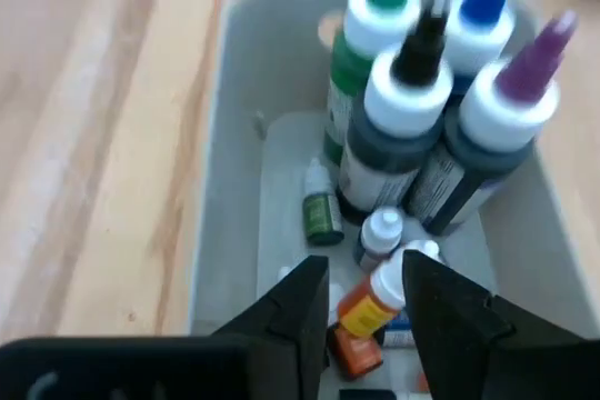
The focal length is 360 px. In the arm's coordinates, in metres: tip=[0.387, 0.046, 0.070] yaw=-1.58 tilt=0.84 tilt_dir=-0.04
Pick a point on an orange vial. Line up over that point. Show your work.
Orange vial: pixel (372, 303)
Spot straight below the gripper: (357, 289)
Error right in the picture ~ 0.005 m
Error up in the picture ~ -0.006 m
Picture right, in the arm's axes = (cos(yaw), sin(yaw)) = (cos(-1.58), sin(-1.58)) = (-0.009, -1.000)
Picture up, in the arm's axes = (-sin(yaw), cos(yaw)) = (1.000, -0.009)
Move = error right * picture right + error up * picture up = 0.005 * (-0.009, -1.000) + (-0.006) * (1.000, -0.009) = (-0.006, -0.005) m
Goal = tip + move = (0.387, 0.046) + (-0.006, -0.005) = (0.381, 0.041) m
Distance to move = sqrt((-0.006)**2 + (-0.005)**2) = 0.008 m
Lined up already (within 0.02 m)? 0.008 < 0.02, so yes
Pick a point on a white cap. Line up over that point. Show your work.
White cap: pixel (380, 235)
Spot straight below the gripper: (357, 289)
Error right in the picture ~ 0.010 m
Error up in the picture ~ 0.023 m
Picture right, in the arm's axes = (cos(yaw), sin(yaw)) = (cos(-1.58), sin(-1.58)) = (-0.009, -1.000)
Picture up, in the arm's axes = (-sin(yaw), cos(yaw)) = (1.000, -0.009)
Move = error right * picture right + error up * picture up = 0.010 * (-0.009, -1.000) + 0.023 * (1.000, -0.009) = (0.023, -0.010) m
Goal = tip + move = (0.387, 0.046) + (0.023, -0.010) = (0.410, 0.036) m
Distance to move = sqrt(0.023**2 + (-0.010)**2) = 0.025 m
Lined up already (within 0.02 m)? 0.025 >= 0.02, so no
